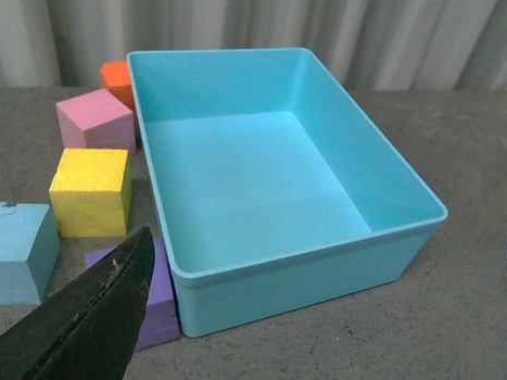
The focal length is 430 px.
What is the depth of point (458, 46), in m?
0.78
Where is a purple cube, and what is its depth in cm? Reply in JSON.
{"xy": [161, 324], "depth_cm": 32.7}
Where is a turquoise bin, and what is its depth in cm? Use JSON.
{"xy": [291, 207], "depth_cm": 49.4}
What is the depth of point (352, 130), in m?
0.51
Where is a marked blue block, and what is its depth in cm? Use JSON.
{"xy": [1, 251], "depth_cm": 32.8}
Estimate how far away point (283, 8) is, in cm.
66.0
